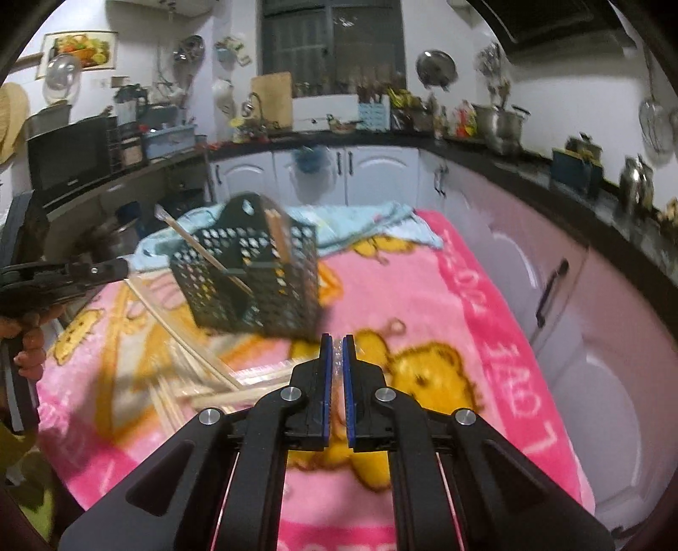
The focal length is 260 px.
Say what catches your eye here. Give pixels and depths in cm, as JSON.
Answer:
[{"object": "green basket", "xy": [250, 279], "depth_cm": 26.5}]

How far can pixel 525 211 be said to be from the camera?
15.11 inches

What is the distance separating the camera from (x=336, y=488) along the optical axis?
15.9 centimetres

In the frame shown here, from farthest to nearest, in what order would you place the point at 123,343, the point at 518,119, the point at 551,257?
the point at 518,119
the point at 551,257
the point at 123,343

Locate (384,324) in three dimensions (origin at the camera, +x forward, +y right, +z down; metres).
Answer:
(0.325, 0.062, 0.058)

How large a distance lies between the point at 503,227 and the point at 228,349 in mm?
571

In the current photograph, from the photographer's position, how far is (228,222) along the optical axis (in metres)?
0.312

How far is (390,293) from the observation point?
378 mm

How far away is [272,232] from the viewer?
208 mm

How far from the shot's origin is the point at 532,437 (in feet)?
0.539

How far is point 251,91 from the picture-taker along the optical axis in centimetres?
155.4

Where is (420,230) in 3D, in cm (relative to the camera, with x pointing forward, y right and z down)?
(55.8, 19.0, -10.9)

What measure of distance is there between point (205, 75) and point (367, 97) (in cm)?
120.9

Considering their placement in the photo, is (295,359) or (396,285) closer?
(295,359)

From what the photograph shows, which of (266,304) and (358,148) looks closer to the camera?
(266,304)

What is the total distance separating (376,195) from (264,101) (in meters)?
1.164

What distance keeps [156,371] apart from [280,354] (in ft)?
0.549

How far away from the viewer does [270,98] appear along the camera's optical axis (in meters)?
1.563
